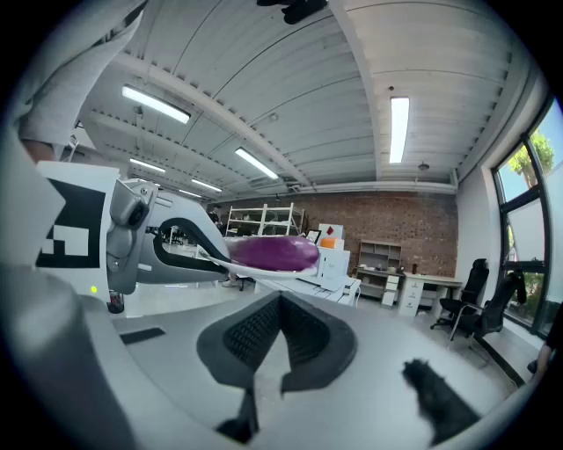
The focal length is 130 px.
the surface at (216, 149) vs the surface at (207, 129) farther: the surface at (216, 149)
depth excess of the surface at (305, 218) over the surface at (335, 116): 204 cm
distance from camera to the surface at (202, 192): 471 cm
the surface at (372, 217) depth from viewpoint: 266 cm
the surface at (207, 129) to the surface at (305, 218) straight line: 305 cm
